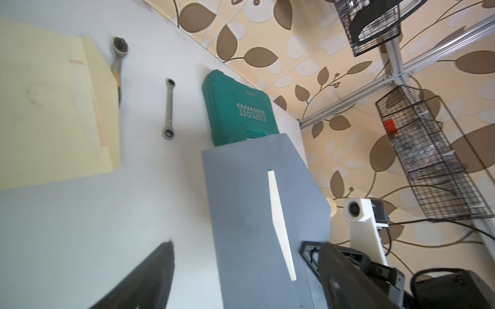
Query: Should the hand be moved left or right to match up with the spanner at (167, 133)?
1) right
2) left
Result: 2) left
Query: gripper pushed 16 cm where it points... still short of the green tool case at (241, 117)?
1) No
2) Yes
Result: 2) Yes
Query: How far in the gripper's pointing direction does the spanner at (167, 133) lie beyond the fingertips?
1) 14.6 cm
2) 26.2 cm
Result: 2) 26.2 cm
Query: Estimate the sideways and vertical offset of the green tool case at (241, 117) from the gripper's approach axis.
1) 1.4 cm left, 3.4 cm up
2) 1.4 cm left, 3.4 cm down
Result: 2) 1.4 cm left, 3.4 cm down
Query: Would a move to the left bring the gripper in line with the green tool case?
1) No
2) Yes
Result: 2) Yes
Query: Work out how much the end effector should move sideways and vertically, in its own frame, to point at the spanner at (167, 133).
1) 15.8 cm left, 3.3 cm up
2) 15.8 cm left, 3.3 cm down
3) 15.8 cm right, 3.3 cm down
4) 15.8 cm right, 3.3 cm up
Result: 2) 15.8 cm left, 3.3 cm down
